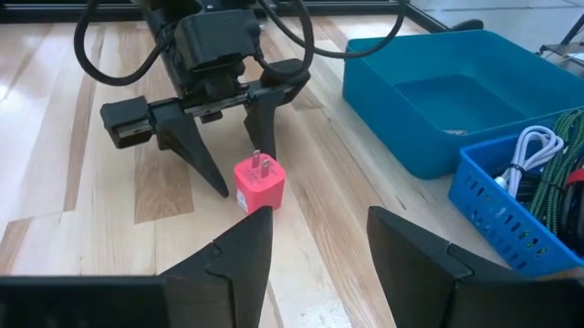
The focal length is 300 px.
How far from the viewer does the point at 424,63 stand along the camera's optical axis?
0.430 metres

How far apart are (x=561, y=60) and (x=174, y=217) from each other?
3.277 m

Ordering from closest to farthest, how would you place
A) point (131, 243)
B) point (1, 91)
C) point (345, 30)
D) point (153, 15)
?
point (131, 243), point (153, 15), point (1, 91), point (345, 30)

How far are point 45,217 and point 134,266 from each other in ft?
0.292

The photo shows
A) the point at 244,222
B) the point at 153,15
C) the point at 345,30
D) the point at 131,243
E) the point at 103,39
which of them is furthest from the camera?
the point at 345,30

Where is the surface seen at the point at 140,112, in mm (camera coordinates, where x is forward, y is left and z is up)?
(225, 117, 42)

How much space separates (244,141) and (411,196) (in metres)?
0.178

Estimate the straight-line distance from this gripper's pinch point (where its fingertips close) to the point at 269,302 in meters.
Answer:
0.125

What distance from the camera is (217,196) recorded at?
262mm

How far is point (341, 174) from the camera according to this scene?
0.296 m

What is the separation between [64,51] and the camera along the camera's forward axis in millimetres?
402

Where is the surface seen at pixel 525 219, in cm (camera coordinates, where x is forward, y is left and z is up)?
(21.0, -16.6, -3.7)

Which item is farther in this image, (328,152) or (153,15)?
(328,152)

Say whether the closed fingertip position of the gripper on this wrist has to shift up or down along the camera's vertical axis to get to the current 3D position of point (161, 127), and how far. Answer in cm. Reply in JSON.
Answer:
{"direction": "up", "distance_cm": 4.9}

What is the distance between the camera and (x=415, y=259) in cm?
7.3

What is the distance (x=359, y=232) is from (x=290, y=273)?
0.231 ft

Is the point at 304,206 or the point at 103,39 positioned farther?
the point at 103,39

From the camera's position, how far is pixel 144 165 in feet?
0.911

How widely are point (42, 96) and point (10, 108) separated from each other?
0.032 m

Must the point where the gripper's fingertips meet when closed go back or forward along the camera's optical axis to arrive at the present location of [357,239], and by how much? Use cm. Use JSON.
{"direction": "forward", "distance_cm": 13.8}

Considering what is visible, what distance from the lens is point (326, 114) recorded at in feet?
1.191

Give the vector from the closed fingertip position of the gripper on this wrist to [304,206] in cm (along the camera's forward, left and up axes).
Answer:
(15.5, 0.1, -1.7)

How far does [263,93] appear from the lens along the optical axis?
0.876 feet

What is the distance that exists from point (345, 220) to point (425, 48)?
0.974 ft

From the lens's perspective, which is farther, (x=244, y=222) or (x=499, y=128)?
(x=499, y=128)

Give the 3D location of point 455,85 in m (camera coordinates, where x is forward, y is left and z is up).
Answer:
(0.449, -0.248, 0.125)

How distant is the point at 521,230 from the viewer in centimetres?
21.6
